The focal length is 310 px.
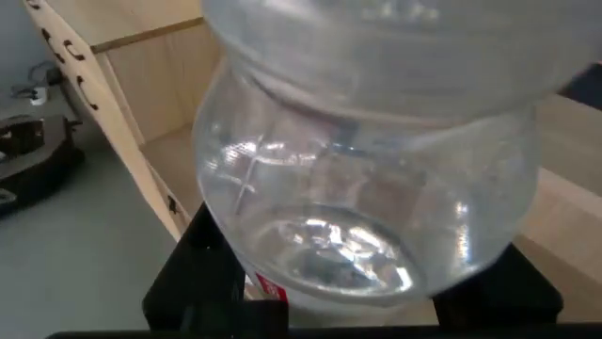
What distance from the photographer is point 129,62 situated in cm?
65.4

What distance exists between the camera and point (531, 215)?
540mm

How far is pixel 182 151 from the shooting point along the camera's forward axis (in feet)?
2.600

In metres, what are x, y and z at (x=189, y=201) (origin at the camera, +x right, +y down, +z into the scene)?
(-0.242, 0.070, 0.671)

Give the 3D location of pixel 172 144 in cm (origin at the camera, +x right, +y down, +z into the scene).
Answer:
(-33.9, -6.7, 81.5)

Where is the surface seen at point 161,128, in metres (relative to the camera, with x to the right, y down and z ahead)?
(-0.359, -0.107, 0.792)

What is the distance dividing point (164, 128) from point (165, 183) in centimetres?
16.5

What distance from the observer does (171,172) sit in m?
0.746

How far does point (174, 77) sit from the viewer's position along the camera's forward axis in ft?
2.418

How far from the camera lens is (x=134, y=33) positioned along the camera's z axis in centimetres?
63.4

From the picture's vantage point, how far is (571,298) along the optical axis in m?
0.517

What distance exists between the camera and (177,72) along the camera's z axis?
0.734 meters

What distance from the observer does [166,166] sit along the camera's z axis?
2.499ft
